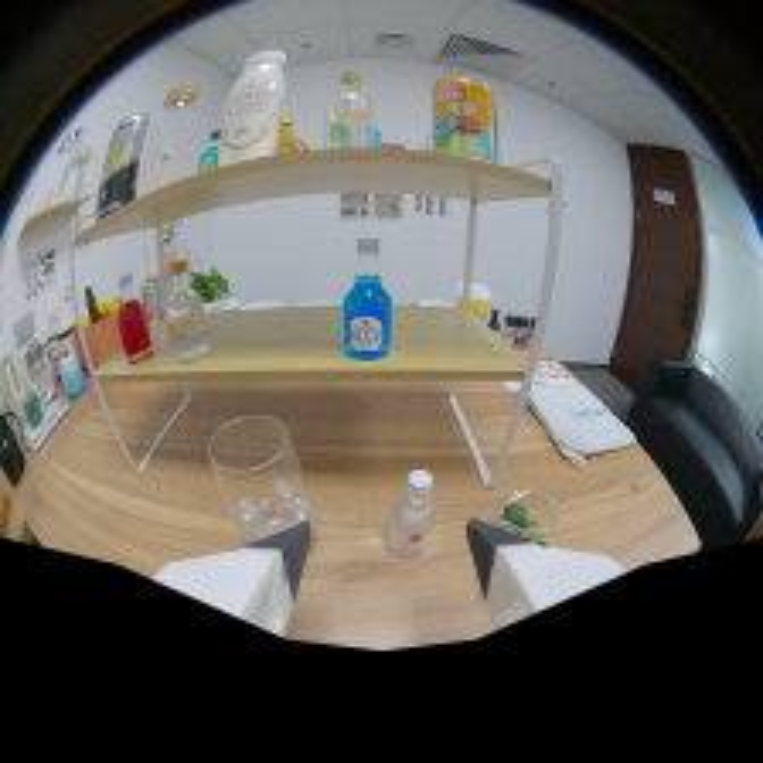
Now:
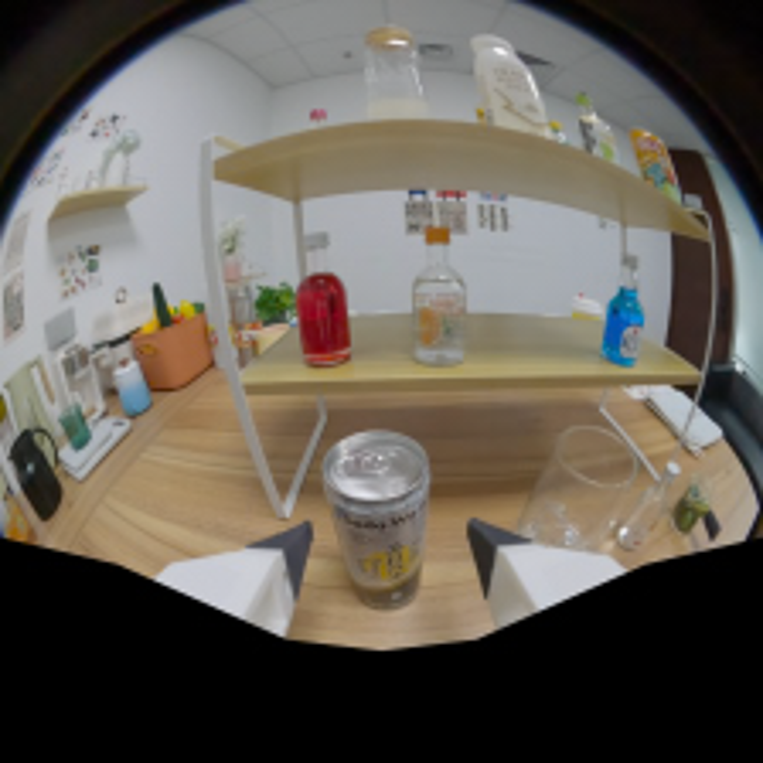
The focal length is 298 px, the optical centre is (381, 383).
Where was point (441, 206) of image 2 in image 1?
[376, 193]
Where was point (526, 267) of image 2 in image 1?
[461, 253]
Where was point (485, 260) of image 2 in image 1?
[418, 245]
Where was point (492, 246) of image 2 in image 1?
[426, 232]
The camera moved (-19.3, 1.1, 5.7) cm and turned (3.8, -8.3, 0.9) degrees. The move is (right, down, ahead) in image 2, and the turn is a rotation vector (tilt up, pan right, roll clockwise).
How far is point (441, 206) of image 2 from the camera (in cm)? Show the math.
Match in image 1: (376, 193)
Lens distortion: too large to triangulate
Depth by eye ≈ 166.7 cm
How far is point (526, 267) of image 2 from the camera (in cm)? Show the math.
Match in image 1: (461, 253)
Lens distortion: too large to triangulate
Depth by eye ≈ 179.2 cm
